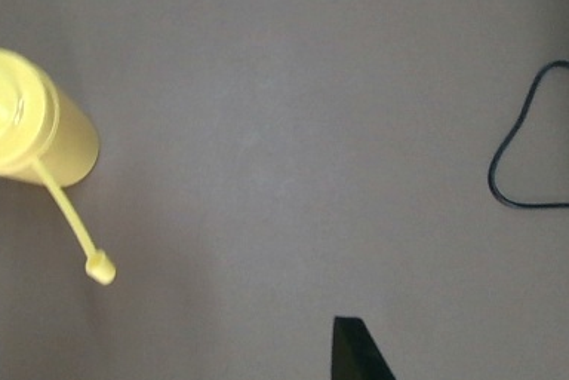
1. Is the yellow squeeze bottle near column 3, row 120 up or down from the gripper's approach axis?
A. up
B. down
A
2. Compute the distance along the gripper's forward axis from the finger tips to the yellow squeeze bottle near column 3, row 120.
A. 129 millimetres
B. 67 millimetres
A
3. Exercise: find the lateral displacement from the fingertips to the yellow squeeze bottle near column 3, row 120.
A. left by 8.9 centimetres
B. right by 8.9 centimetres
A
